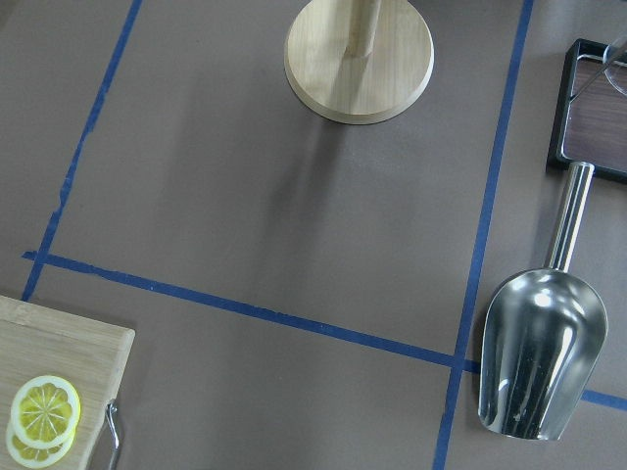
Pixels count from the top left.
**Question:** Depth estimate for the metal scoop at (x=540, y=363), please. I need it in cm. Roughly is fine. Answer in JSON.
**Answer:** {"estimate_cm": 37}

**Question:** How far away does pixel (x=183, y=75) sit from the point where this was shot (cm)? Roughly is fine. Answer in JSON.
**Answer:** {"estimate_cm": 47}

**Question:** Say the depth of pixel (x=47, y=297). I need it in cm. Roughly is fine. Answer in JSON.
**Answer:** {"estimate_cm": 42}

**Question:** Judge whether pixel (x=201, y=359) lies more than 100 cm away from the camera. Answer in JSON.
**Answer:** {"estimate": false}

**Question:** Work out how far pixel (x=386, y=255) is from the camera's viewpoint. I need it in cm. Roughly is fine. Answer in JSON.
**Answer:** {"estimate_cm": 43}

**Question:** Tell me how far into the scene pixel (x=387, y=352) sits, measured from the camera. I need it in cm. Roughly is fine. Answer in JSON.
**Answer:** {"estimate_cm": 41}

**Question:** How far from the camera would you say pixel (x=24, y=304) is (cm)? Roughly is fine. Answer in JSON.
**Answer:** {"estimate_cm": 41}

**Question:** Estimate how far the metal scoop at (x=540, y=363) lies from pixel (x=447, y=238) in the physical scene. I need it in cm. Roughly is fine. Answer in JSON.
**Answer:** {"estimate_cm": 13}

